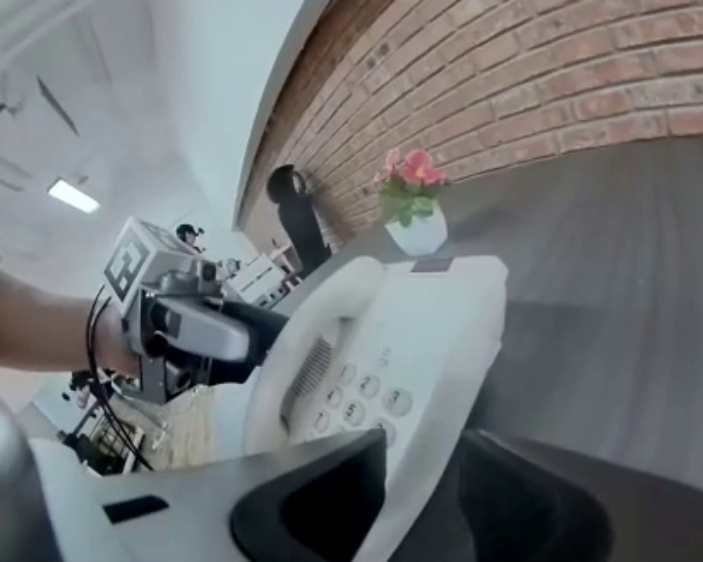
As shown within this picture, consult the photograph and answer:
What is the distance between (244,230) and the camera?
4208mm

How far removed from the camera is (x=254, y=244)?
4.287 m

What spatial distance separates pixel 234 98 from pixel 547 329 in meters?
1.623

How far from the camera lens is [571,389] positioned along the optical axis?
4.11 inches

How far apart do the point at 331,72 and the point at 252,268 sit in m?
1.500

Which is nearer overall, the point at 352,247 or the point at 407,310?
the point at 407,310

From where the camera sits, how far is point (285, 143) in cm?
140.9

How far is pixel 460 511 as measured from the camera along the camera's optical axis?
0.096 m

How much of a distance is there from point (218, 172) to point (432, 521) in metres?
2.894

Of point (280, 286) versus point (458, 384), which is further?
point (280, 286)

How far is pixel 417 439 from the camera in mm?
113

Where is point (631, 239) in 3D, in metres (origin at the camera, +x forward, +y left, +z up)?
(0.147, -0.248, 0.047)

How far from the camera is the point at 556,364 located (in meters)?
0.124

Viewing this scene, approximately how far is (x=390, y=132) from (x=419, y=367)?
2.875 feet

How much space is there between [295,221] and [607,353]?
1.339 meters

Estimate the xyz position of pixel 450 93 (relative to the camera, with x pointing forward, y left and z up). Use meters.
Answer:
(0.562, -0.223, 0.493)

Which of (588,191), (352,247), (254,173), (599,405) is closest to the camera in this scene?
(599,405)

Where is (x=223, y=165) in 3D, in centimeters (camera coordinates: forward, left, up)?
(210.7, 109.5, 95.8)

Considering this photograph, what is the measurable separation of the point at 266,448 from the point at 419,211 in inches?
12.11

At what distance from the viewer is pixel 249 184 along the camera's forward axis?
2.439 m

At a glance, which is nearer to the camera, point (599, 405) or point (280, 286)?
point (599, 405)

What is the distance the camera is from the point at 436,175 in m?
0.322

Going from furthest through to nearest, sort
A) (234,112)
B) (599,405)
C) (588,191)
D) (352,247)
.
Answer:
1. (234,112)
2. (352,247)
3. (588,191)
4. (599,405)
